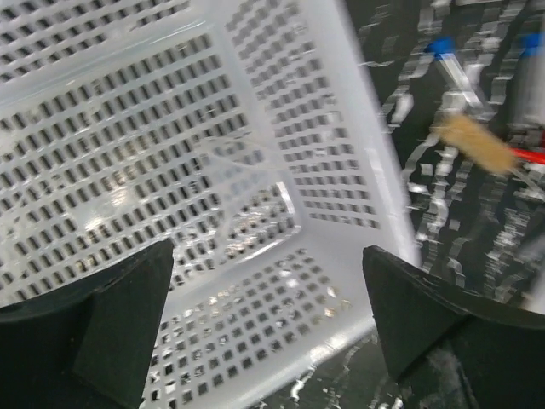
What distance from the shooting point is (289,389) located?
326mm

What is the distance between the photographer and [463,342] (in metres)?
0.074

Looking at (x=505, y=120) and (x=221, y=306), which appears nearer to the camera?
(x=221, y=306)

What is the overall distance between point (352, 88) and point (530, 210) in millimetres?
307

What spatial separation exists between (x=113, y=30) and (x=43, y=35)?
0.041 meters

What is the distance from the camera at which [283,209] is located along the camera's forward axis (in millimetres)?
287

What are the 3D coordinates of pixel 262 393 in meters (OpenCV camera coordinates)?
(-0.007, 0.111, 0.198)

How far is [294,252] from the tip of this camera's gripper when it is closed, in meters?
0.133

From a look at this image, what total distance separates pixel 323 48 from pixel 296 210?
14.1cm

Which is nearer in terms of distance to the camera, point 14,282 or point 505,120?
point 14,282

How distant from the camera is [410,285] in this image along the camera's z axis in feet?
0.331

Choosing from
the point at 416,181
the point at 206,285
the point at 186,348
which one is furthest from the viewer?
the point at 416,181

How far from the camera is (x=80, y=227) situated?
25.1 cm

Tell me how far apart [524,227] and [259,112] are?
0.318 m

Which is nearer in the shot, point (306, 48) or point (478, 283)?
point (306, 48)

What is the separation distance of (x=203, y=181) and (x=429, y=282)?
0.660 feet

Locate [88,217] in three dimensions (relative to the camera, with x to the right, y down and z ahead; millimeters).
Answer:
(-141, 8, 251)

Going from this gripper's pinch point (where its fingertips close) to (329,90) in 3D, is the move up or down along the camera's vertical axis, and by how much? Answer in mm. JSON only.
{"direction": "up", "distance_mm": 85}

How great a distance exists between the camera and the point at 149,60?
24.0 cm

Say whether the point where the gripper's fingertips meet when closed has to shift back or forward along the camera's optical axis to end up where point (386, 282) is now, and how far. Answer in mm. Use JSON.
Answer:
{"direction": "back", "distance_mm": 27}

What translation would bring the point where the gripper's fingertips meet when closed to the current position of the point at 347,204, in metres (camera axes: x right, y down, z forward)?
(0.052, -0.022, 0.078)

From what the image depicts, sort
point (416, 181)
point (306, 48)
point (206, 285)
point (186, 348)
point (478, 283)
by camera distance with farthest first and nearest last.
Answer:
1. point (478, 283)
2. point (416, 181)
3. point (206, 285)
4. point (186, 348)
5. point (306, 48)

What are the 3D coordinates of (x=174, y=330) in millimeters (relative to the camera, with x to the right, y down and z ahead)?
(-77, 94, 255)

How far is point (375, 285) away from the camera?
13.5 centimetres

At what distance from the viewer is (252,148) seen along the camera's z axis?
271mm

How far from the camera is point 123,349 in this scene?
9.9 centimetres

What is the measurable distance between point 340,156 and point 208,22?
14.2 centimetres
